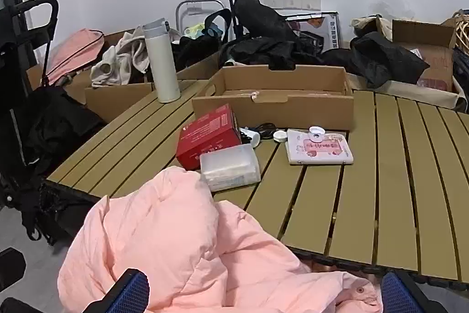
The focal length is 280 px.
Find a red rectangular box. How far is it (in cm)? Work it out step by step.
Position in the image: (213, 131)
Edge pixels: (176, 155), (235, 121)
Span in pixels = sqrt((235 - 176)^2 + (155 - 121)^2) = 68 px
True span ≈ 11.0 cm
Depth = focal length * true span / span in pixels = 280 * 11.0 / 68 = 45.3 cm
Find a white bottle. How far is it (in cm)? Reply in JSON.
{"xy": [157, 36], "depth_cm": 57.5}
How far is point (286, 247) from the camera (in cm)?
31.6
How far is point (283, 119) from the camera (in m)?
0.523
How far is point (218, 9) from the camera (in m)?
1.132
